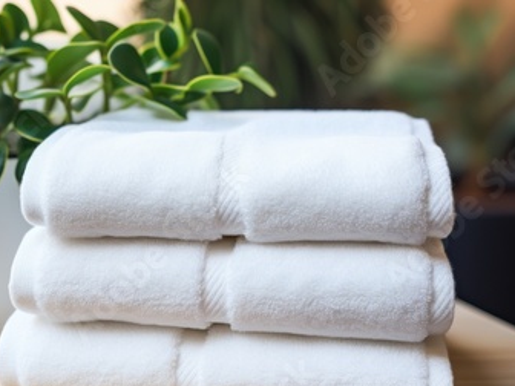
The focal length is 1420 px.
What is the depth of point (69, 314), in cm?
80.0
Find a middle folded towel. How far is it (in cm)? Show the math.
Location: (238, 284)
Opposite edges: (11, 274), (452, 293)
Span in the image = sqrt((452 - 11)**2 + (293 - 274)**2) = 441 px
True span ~ 24.1 cm
Distance from the camera = focal length * true span / span in the image = 1420 * 24.1 / 441 = 77.6 cm
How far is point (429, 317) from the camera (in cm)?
76.6
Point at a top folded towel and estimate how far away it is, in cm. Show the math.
Location: (242, 178)
Opposite edges: (25, 178), (448, 178)
Span in the image = 448 - 25 = 423 px
True span ~ 23.2 cm
Distance from the camera = focal length * true span / span in the image = 1420 * 23.2 / 423 = 77.9 cm
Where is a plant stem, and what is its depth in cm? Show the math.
Location: (106, 83)
Opposite edges: (103, 49), (108, 111)
Span in the image = sqrt((108 - 103)**2 + (111 - 49)**2) = 62 px
True span ~ 4.1 cm
Distance from the camera = focal length * true span / span in the image = 1420 * 4.1 / 62 = 93.9 cm
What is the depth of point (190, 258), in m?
0.78
